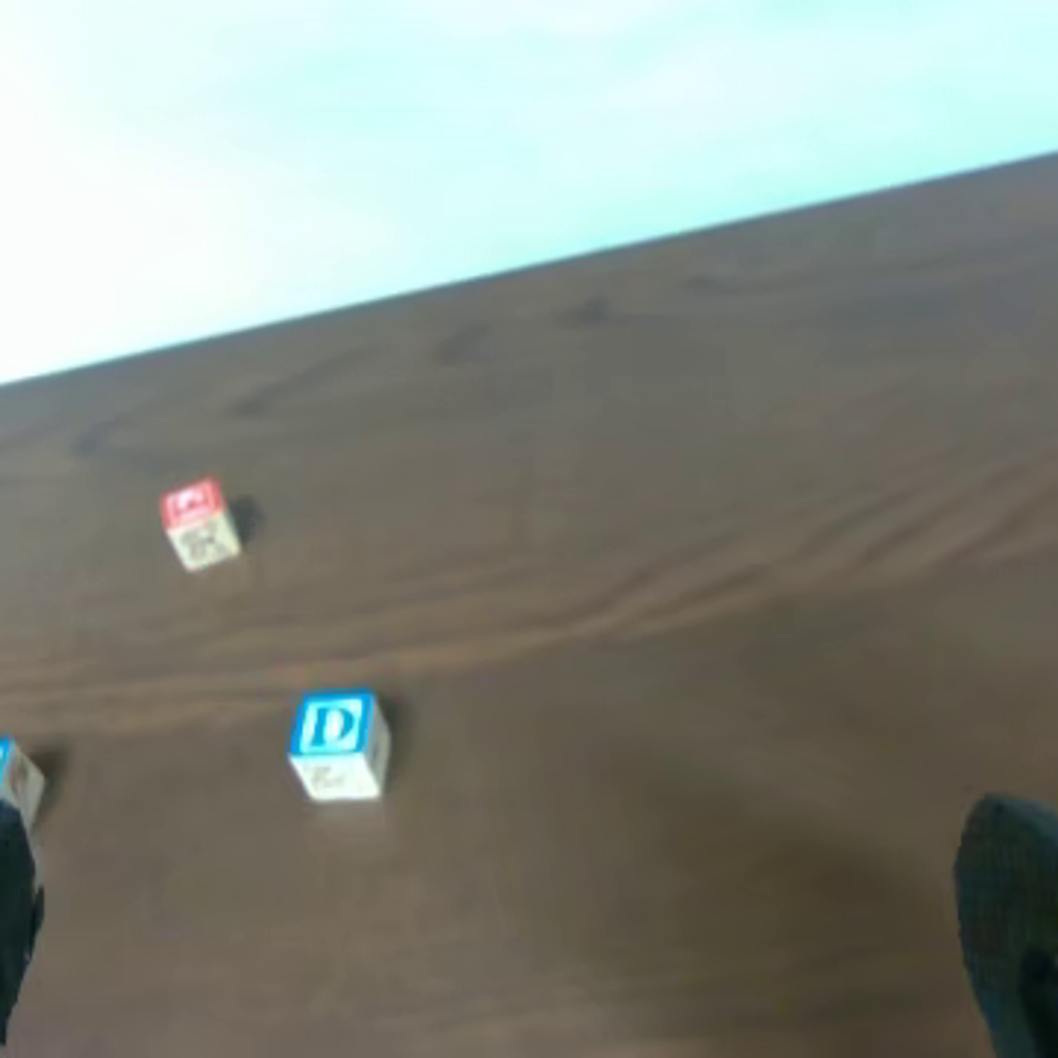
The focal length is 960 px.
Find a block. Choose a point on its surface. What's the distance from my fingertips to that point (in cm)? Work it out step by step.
Where the fingertips would meet: pixel (480, 875), depth ~ 9.5 cm
Block: pixel (345, 739), depth ~ 36.4 cm
Ahead = object depth - fingertip depth = 36.4 - 9.5 = 26.9 cm
Right of the fingertips ~ -5.2 cm
Down from the fingertips ~ 4.7 cm
Straight-line distance = sqrt(ahead**2 + right**2 + down**2) = sqrt(26.9**2 + (-5.2)**2 + 4.7**2) = 27.8 cm
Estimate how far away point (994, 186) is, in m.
0.643
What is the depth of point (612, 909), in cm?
32.6
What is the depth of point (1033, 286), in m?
0.551
